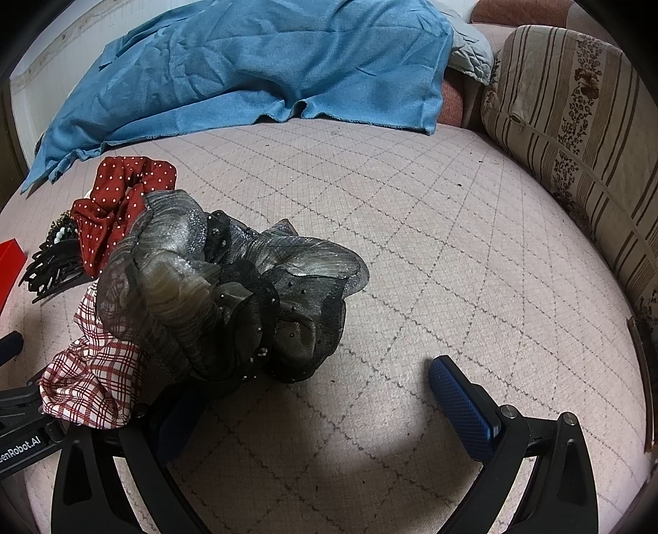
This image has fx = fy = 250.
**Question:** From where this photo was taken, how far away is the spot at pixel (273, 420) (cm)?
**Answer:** 9.3

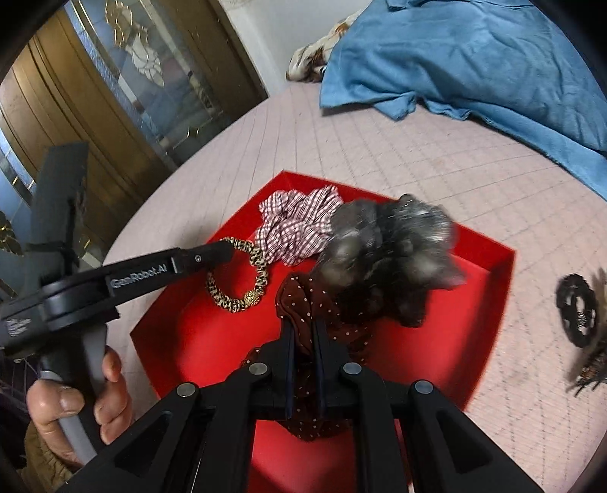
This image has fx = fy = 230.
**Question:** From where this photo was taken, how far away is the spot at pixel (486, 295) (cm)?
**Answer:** 13.2

